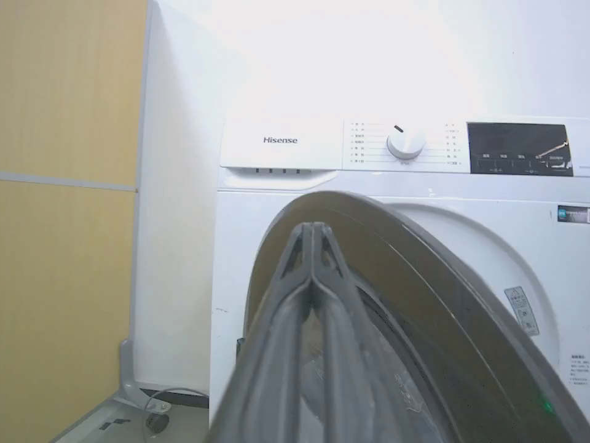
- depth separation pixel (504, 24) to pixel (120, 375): 25.6 centimetres
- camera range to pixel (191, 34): 101.2 centimetres
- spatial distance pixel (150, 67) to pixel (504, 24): 114.2 centimetres
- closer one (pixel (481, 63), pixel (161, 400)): Pixel (481, 63)
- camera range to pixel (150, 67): 105.2 centimetres
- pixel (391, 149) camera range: 44.4 centimetres
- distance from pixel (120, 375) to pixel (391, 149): 114.0 centimetres
